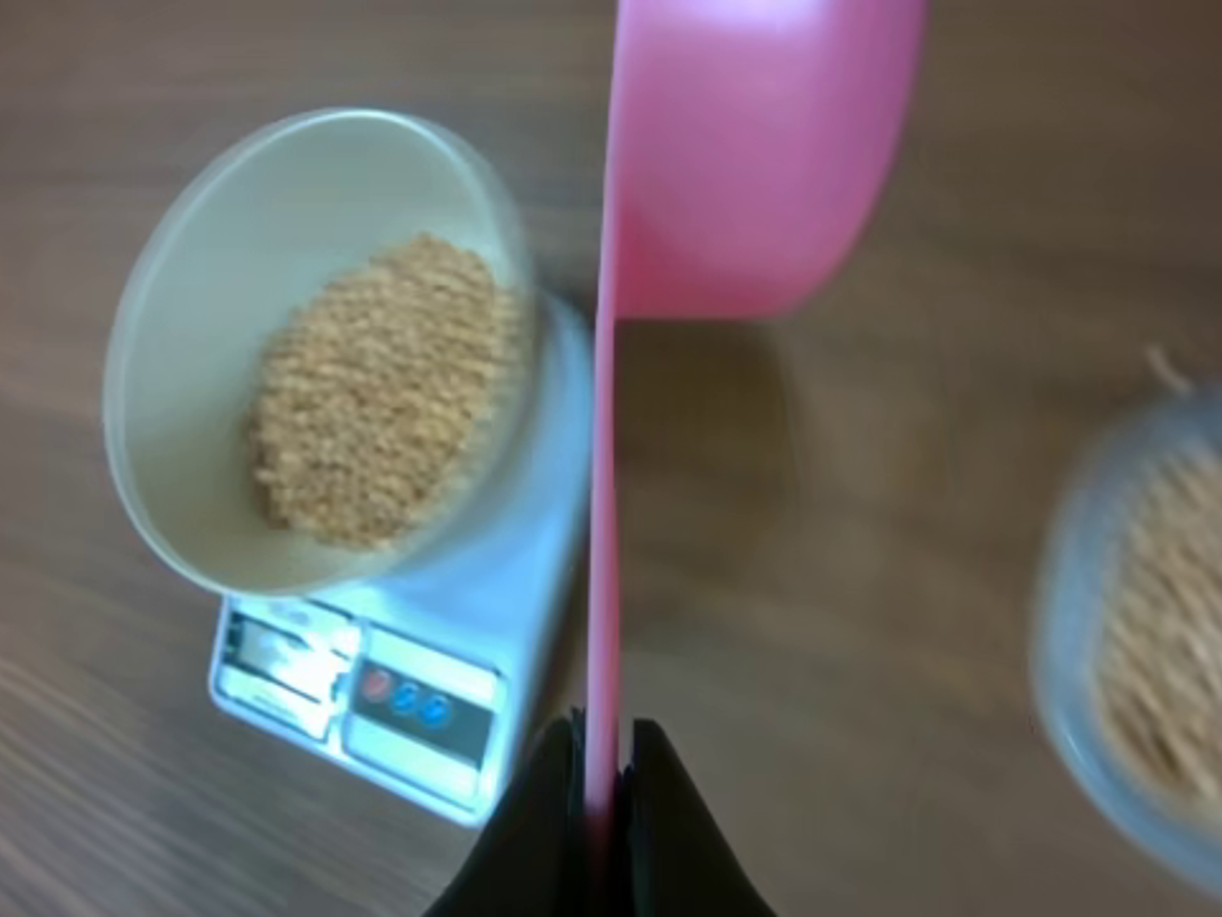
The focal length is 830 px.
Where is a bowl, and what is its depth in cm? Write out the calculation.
Position in the image: (344, 179)
Edges: (319, 113), (319, 587)
Span in the image = 587 − 113 = 474 px
Real span ≈ 16.5 cm
Distance from the camera = focal length × real span / span in the image = 830 × 16.5 / 474 = 28.9 cm
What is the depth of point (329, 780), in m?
0.352
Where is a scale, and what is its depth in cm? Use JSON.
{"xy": [385, 671], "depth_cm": 33.0}
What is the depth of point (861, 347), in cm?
30.4
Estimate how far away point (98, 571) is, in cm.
42.6
